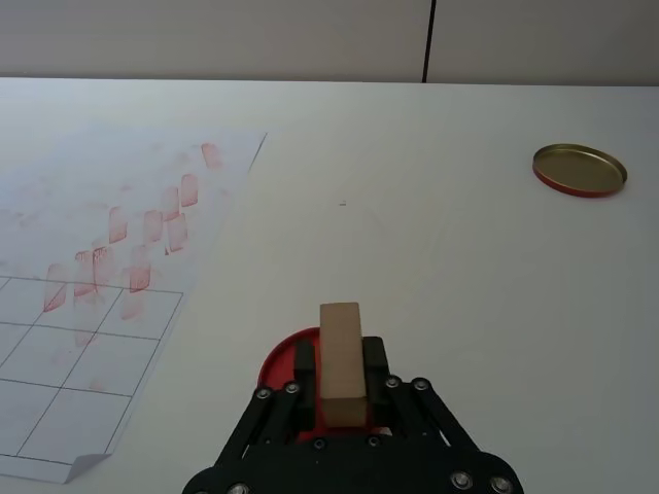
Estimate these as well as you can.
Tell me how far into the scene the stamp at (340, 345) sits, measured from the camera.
Estimated at 163 mm.
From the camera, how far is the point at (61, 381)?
Maybe 212 mm.
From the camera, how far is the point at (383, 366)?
The camera is 155 mm from the point at (383, 366).
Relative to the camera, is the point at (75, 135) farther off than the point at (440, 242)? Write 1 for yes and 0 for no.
1
